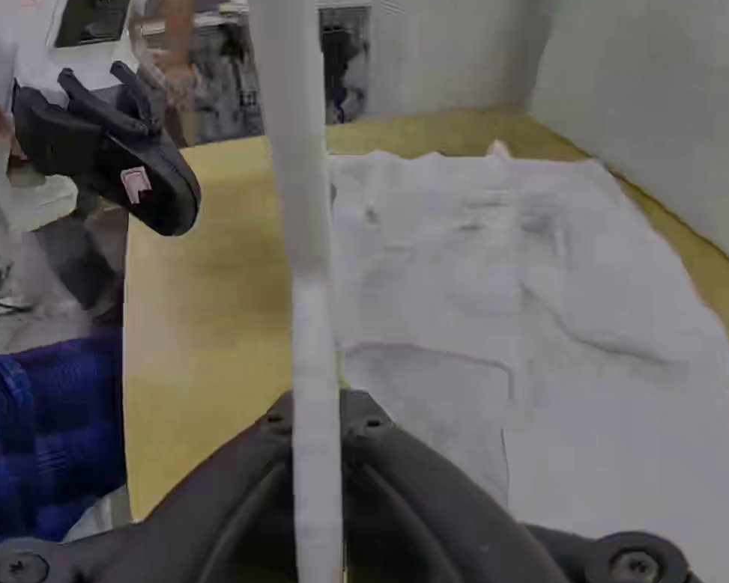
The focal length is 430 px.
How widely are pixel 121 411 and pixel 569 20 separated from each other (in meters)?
0.88

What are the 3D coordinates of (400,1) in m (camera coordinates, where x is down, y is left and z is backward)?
(-0.470, -0.068, -0.585)

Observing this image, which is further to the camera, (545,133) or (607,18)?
(545,133)

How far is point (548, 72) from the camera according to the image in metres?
0.67

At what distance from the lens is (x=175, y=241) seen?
1.494 ft

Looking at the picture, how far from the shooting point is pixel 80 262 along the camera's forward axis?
1.02 meters

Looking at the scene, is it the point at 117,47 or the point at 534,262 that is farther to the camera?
the point at 534,262

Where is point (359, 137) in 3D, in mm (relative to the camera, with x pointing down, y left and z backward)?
(-246, 7, -650)

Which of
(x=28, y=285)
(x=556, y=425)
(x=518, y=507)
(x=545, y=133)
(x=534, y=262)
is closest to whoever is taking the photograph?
(x=518, y=507)

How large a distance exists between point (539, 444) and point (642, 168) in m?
0.50

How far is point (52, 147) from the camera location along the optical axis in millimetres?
157

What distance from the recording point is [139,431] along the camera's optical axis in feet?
0.97

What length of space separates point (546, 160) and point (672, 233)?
0.767ft

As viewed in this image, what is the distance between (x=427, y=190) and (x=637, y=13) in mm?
457

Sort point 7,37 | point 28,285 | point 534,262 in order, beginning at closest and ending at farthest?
point 7,37, point 534,262, point 28,285

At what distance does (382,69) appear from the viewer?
724 mm

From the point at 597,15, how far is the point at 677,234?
0.38 m

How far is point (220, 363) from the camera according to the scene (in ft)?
1.15

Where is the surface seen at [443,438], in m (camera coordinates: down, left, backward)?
(0.112, -0.059, -0.310)

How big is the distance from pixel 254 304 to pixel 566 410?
0.30m

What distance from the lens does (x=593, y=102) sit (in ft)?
2.00

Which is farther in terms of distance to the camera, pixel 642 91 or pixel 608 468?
pixel 642 91

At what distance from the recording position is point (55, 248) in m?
0.94
